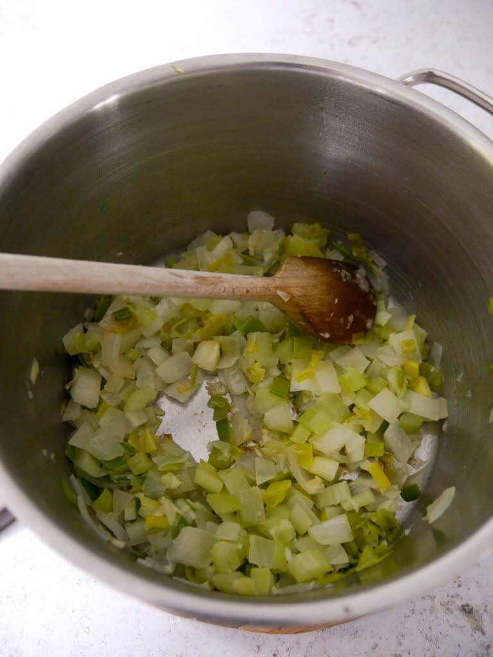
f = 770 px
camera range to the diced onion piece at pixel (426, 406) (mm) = 358
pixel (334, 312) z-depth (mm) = 357
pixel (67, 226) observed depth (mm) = 341
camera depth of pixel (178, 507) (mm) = 330
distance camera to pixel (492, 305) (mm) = 333
